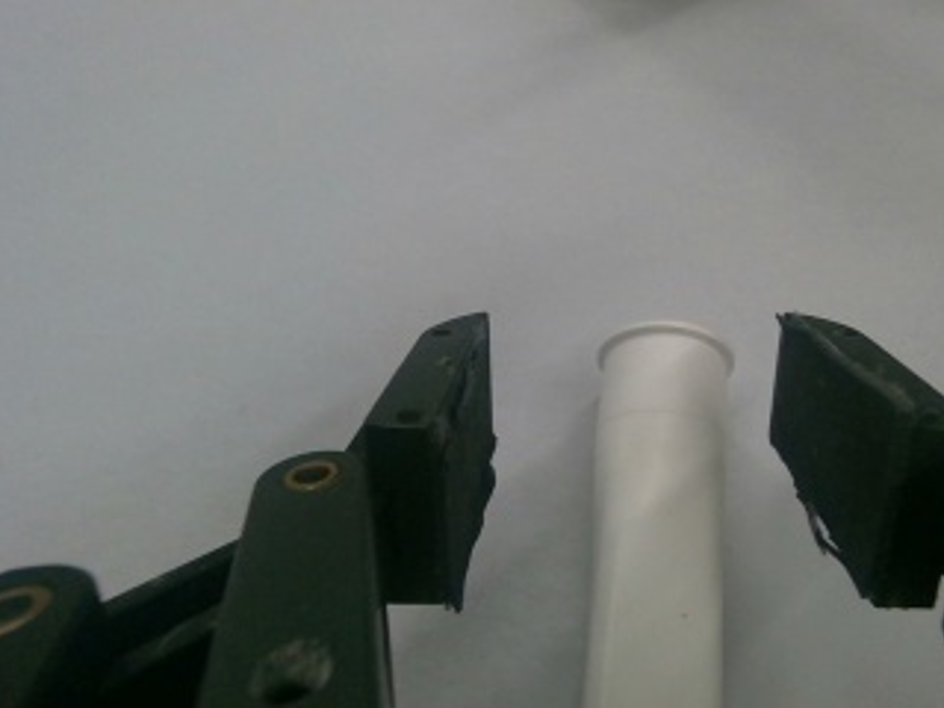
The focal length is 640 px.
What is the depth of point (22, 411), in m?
0.130
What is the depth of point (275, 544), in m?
0.056
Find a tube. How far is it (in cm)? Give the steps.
Position in the image: (659, 517)
Endpoints: (595, 513), (721, 517)
Span in the image = sqrt((721 - 595)^2 + (517 - 513)^2) = 126 px
Physical span: about 2.1 cm
Distance = focal length * physical span / span in the image = 640 * 2.1 / 126 = 10.7 cm
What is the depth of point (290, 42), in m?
0.207
